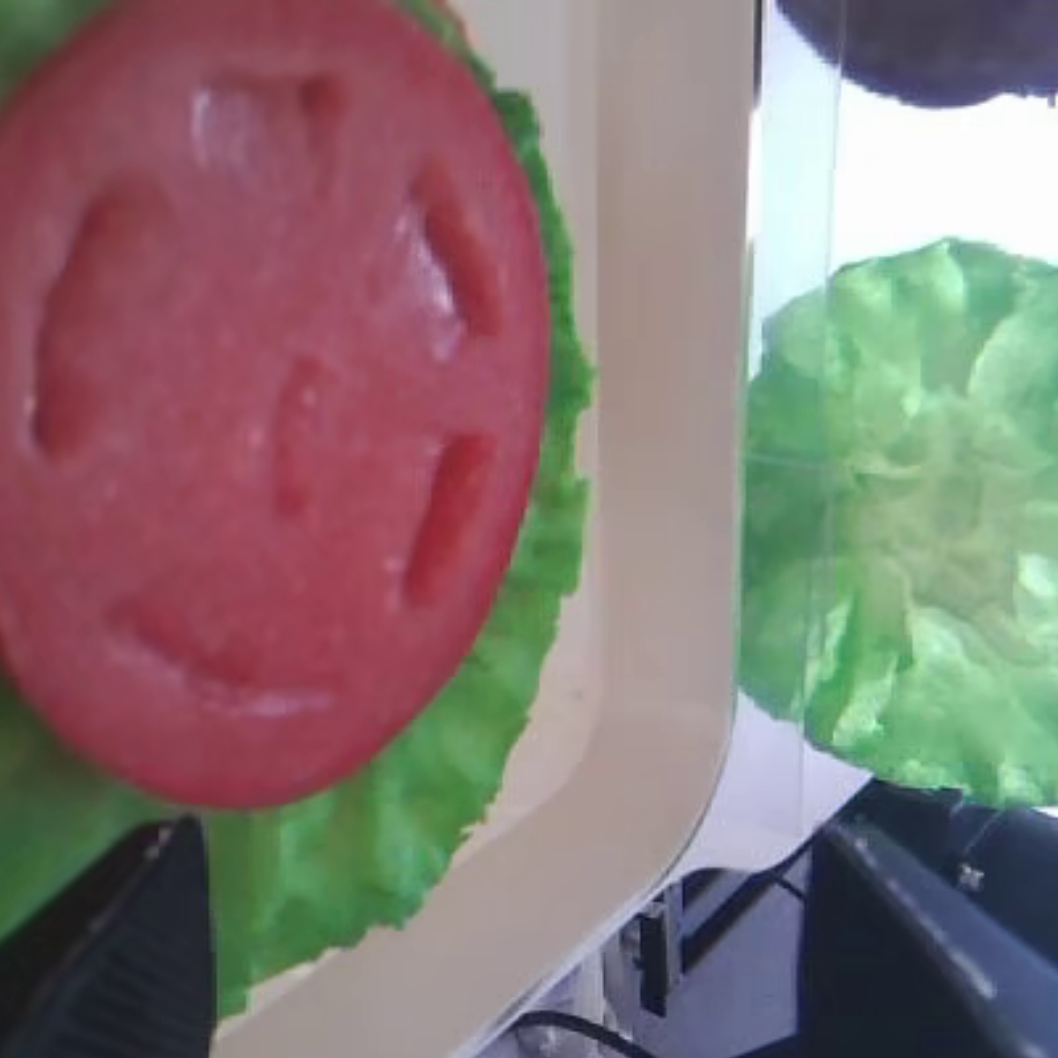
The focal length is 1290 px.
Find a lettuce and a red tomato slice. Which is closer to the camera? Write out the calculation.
Lettuce: at (1030, 527), depth ≈ 25.2 cm
Red tomato slice: at (228, 329), depth ≈ 11.6 cm
Compare the depths: 11.6 < 25.2
Closer: red tomato slice
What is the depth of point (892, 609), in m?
0.274
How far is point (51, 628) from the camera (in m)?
0.110
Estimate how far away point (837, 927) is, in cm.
10.8
